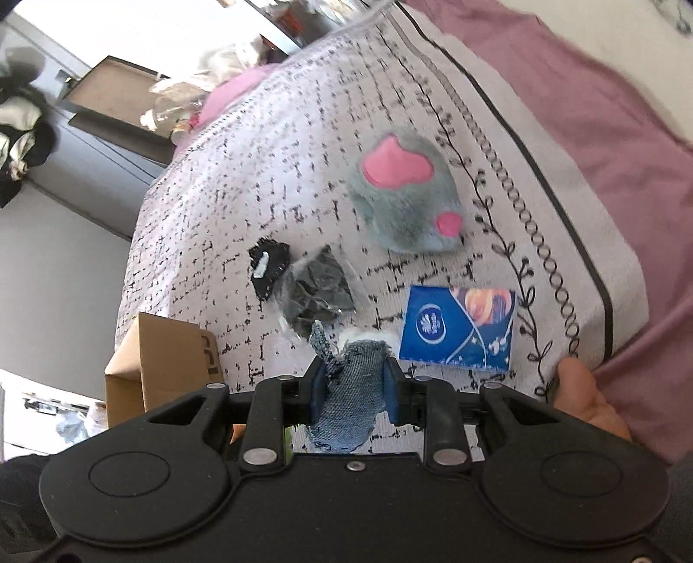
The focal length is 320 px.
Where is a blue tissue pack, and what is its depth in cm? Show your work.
Pixel: (459, 334)
Opposite edges: (453, 366), (461, 288)
Apparent span = sqrt((461 - 453)^2 + (366 - 288)^2) = 78 px
Real span ≈ 4.9 cm
Distance = focal length * real span / apparent span = 320 * 4.9 / 78 = 20.1 cm
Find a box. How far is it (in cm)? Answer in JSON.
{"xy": [167, 360], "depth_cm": 26.1}
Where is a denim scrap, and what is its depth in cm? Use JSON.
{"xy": [352, 398], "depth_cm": 12.6}
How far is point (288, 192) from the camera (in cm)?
34.6
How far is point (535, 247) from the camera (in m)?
0.20
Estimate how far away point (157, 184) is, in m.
0.65
